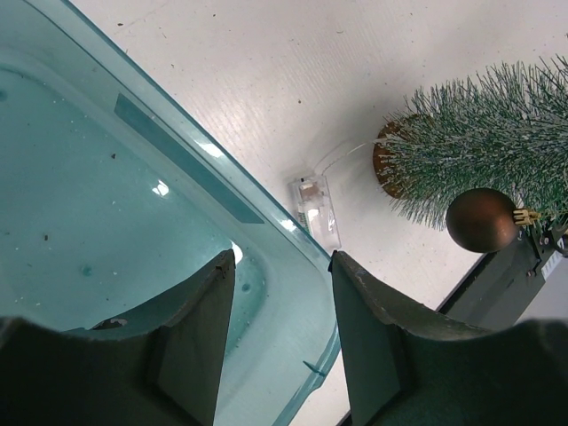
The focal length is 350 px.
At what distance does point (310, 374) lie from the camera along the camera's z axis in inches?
10.89

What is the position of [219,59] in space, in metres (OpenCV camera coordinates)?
(-0.056, -0.133, 0.291)

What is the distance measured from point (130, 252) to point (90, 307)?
0.170ft

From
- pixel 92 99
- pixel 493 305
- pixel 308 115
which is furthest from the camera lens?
pixel 493 305

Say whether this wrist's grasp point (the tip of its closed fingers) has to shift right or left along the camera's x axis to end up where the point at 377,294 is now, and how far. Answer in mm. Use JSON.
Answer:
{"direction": "right", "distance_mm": 27}

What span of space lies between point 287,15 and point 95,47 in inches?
7.50

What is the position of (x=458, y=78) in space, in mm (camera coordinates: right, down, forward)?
(208, -169, 417)

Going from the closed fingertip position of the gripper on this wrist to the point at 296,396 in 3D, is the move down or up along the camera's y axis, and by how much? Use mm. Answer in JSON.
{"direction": "down", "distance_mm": 124}

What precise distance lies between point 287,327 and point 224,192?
0.18 metres

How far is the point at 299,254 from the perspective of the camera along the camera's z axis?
26.5 cm

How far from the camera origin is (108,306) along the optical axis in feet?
0.91

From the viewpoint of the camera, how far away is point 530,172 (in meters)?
0.24

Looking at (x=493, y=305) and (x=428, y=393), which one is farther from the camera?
(x=493, y=305)

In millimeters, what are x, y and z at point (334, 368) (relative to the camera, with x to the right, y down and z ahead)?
(55, 172, 397)

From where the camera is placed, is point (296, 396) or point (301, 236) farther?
point (296, 396)

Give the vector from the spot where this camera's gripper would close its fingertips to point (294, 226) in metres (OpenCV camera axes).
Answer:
(0.007, -0.011, 0.099)

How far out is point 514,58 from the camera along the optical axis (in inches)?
17.88

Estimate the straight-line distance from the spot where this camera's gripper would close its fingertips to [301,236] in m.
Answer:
0.10

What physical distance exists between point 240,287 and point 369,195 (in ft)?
0.56

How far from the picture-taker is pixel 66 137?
248mm

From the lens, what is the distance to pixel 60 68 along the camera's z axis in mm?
225

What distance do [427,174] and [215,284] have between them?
256mm

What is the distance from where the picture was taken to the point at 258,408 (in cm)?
36.0

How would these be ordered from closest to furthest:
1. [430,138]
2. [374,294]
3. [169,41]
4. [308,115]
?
[374,294], [169,41], [430,138], [308,115]

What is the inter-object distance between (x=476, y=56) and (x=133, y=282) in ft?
1.51

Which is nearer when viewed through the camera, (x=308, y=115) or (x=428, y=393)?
(x=428, y=393)

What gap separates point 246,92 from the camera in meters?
0.30
